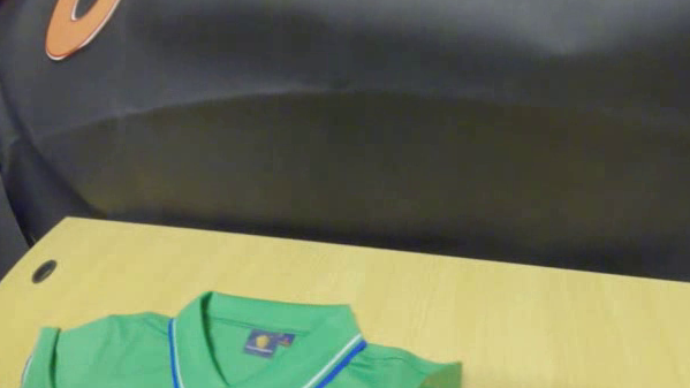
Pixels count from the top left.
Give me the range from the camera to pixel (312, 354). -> Around 25.1 centimetres
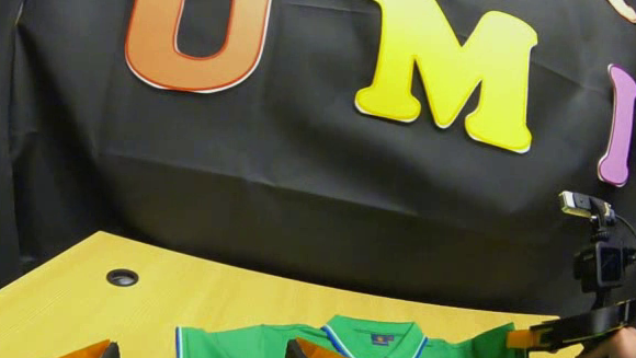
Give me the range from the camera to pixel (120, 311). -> Around 37.6 centimetres
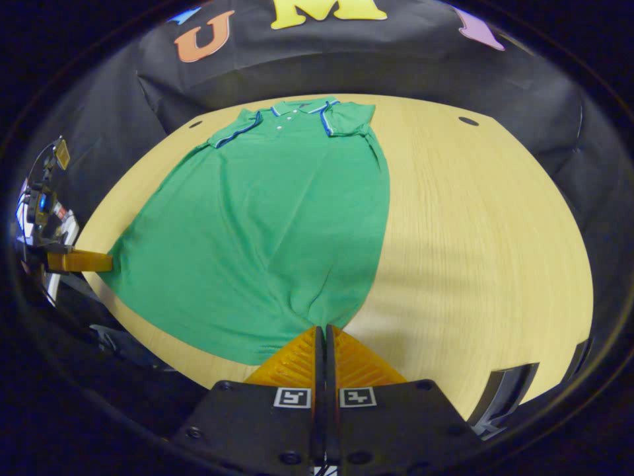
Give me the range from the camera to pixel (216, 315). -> Around 16.3 centimetres
